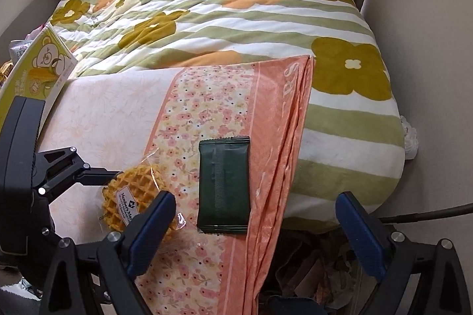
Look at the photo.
[request] in this photo, which way does the waffle pack have to slide to end up at the green packet: right or left?
a) left b) right
[reply] b) right
[request] Can you tell me if the green packet is too wide for a gripper that opens to 10 centimetres?
a) No b) Yes
[reply] a) No
